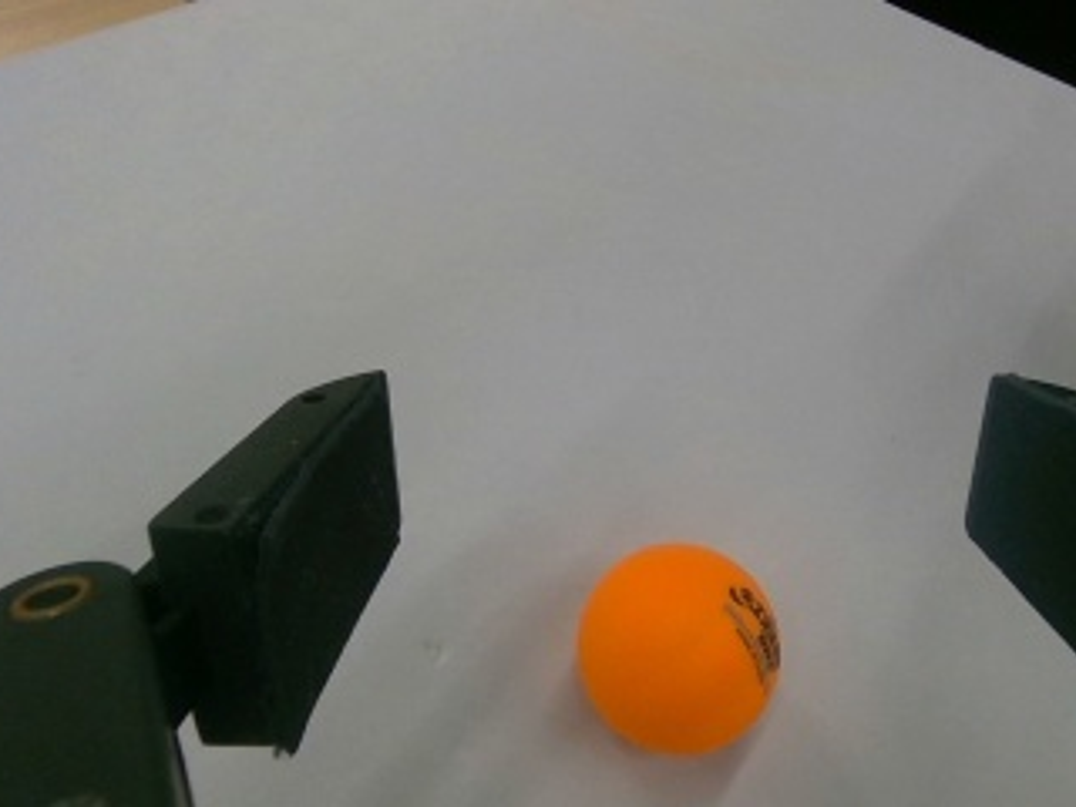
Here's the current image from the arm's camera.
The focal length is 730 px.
- true width of the orange ball located at x=677, y=647: 4 cm
- camera range to the orange ball located at x=677, y=647: 13 cm
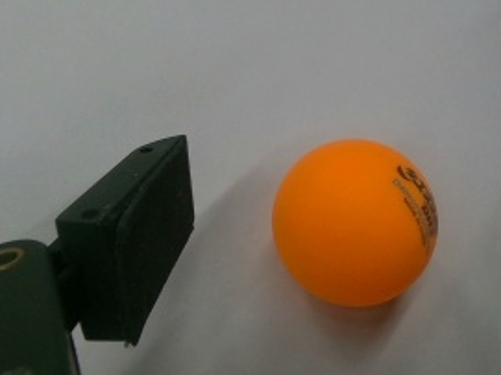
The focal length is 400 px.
- true width of the ball located at x=352, y=220: 4 cm
- camera range to the ball located at x=352, y=220: 8 cm
